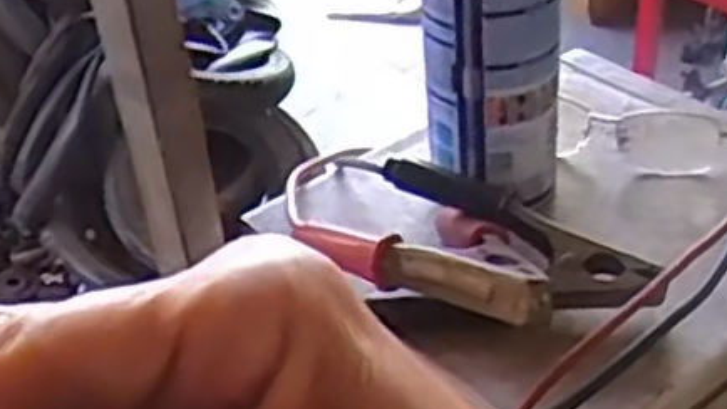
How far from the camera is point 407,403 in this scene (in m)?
0.167

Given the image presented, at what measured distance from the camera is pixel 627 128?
556 mm

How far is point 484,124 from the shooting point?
1.657 feet

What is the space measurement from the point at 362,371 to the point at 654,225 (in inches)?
15.10

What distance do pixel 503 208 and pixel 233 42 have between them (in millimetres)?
1792

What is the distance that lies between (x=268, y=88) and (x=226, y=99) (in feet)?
0.289

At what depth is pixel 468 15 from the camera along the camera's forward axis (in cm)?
47.0

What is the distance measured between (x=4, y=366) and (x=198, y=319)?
0.027 metres

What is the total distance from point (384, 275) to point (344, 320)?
0.283 m

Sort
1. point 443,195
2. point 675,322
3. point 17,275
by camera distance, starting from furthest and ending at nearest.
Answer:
point 17,275
point 443,195
point 675,322

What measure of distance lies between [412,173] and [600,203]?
0.101m

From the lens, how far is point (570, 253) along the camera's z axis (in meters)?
0.467

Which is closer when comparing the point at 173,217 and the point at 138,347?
the point at 138,347

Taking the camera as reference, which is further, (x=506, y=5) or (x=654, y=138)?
(x=654, y=138)

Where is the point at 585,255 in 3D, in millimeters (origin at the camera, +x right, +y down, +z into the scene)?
(96, 22, 466)

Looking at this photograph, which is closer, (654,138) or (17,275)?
(654,138)

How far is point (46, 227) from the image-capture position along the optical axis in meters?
2.142

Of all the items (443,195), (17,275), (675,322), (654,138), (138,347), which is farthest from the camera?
(17,275)

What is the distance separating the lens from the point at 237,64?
83.75 inches

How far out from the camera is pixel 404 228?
0.543 metres

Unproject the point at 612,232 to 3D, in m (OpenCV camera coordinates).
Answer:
(0.120, 0.013, 0.520)

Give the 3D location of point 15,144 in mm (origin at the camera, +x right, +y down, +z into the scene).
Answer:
(-671, -113, 2203)

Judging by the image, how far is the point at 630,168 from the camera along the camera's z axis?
1.837 feet
